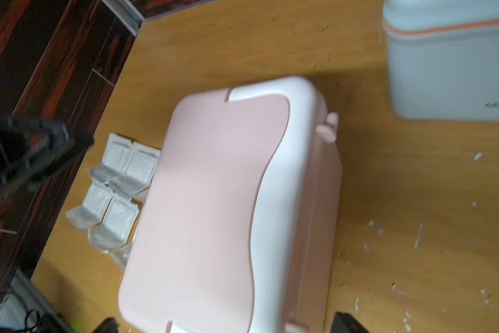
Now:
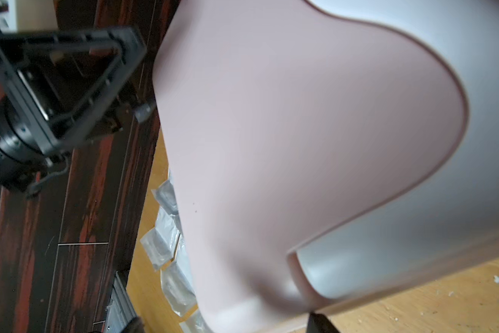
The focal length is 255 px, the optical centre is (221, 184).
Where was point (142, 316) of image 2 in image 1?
[53, 293]
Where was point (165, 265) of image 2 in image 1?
[92, 227]
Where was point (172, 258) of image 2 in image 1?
[100, 222]
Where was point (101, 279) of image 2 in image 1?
out of view
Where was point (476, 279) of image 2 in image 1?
hidden
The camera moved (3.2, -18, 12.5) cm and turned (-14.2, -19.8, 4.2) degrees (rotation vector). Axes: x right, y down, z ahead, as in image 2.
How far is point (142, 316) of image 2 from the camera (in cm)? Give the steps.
Match in image 1: (53, 293)
Lens distortion: small, but non-square pixels can throw off triangulation
Depth ~ 54.3 cm
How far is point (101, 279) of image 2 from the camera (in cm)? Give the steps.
Match in image 1: out of view, so can't triangulate
Depth ~ 68.5 cm
